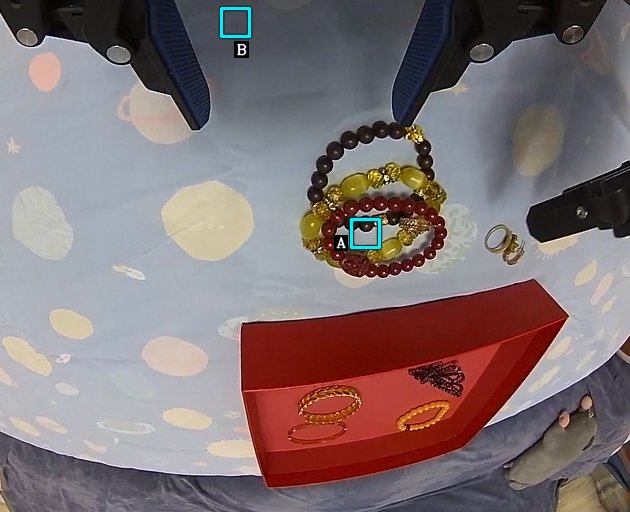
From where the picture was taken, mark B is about 110 mm away.
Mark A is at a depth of 186 mm.
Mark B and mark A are 125 mm apart.
